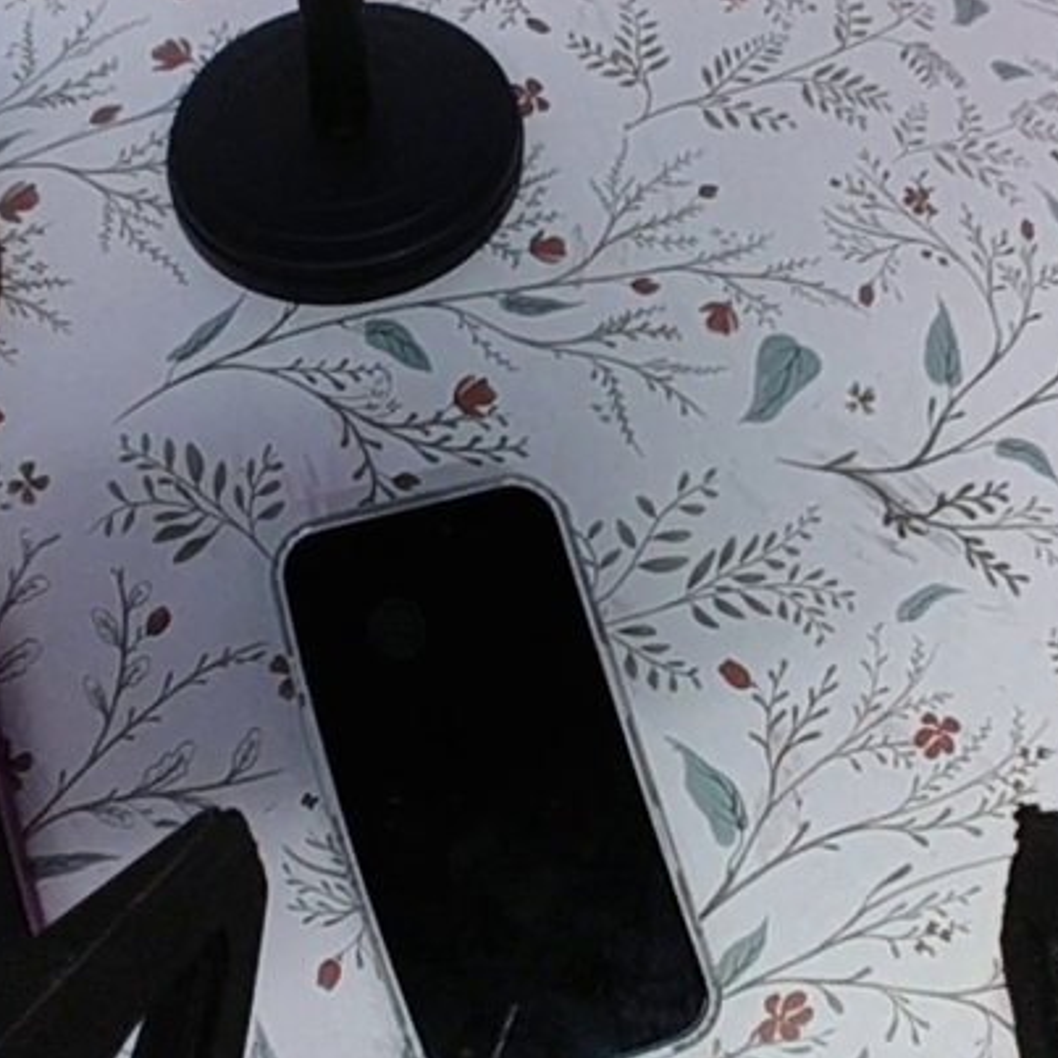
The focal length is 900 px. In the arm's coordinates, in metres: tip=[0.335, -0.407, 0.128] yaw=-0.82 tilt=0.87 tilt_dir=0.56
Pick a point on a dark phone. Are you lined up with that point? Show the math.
Dark phone: pixel (510, 854)
Going straight down, the gripper lands at: (526, 828)
Offset right in the picture: about -0.004 m
Offset up in the picture: about -0.007 m
Picture right, in the arm's axes = (cos(yaw), sin(yaw)) = (cos(-0.82), sin(-0.82)) = (0.682, -0.731)
Picture up, in the arm's axes = (-sin(yaw), cos(yaw)) = (0.731, 0.682)
Move = offset right * picture right + offset up * picture up = -0.004 * (0.682, -0.731) + (-0.007) * (0.731, 0.682) = (-0.008, -0.002) m
New position = tip + move = (0.335, -0.407) + (-0.008, -0.002) = (0.327, -0.409) m
Distance to move = sqrt((-0.008)^2 + (-0.002)^2) = 0.008 m
Lined up (within 0.02 m)? 0.008 < 0.02, so yes
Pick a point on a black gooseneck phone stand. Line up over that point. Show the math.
Black gooseneck phone stand: pixel (347, 143)
Going straight down, the gripper lands at: (526, 828)
Offset right in the picture: about -0.061 m
Offset up in the picture: about 0.182 m
Picture right, in the arm's axes = (cos(yaw), sin(yaw)) = (cos(-0.82), sin(-0.82)) = (0.682, -0.731)
Picture up, in the arm's axes = (-sin(yaw), cos(yaw)) = (0.731, 0.682)
Move = offset right * picture right + offset up * picture up = -0.061 * (0.682, -0.731) + 0.182 * (0.731, 0.682) = (0.091, 0.169) m
New position = tip + move = (0.335, -0.407) + (0.091, 0.169) = (0.426, -0.238) m
Distance to move = sqrt(0.091^2 + 0.169^2) = 0.192 m
Lined up before the move (within 0.02 m)? 0.192 >= 0.02, so no
